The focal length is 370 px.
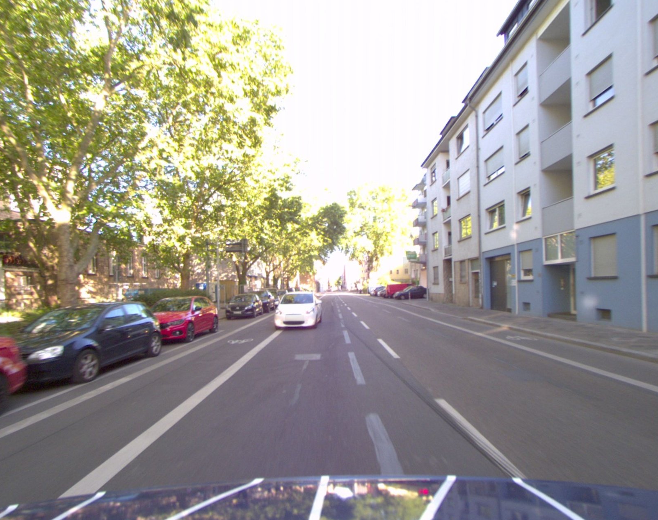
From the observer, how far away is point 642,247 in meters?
10.7

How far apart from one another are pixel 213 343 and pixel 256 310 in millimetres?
9581

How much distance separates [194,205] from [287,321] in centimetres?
1493

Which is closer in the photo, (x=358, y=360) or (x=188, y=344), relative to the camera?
(x=358, y=360)

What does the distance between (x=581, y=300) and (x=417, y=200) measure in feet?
142

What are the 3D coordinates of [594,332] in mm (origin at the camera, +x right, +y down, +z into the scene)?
(8343, 2317, 11673)

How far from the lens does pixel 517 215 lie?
17.9m

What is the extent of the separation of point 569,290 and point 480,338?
6309 mm

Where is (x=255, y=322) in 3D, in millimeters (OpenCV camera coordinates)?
(-3866, 3311, 19308)

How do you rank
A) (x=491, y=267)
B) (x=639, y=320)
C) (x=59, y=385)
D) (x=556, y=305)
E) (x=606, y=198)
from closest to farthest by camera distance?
(x=59, y=385), (x=639, y=320), (x=606, y=198), (x=556, y=305), (x=491, y=267)

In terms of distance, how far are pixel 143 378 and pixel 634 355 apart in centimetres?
1069

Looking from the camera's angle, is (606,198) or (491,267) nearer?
(606,198)

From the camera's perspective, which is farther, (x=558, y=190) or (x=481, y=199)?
(x=481, y=199)

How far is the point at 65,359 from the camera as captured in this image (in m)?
6.26

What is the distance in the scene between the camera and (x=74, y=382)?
6351 millimetres

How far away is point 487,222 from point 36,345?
21.0 m

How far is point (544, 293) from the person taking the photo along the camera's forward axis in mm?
15600

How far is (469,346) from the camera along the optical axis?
10.4 meters

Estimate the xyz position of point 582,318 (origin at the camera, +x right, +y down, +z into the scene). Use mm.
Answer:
(8943, 2096, 13137)

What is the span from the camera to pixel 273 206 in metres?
22.7

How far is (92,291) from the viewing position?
37.0 metres

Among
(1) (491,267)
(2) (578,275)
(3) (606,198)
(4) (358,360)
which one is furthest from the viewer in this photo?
(1) (491,267)

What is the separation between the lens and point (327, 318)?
19.9 meters
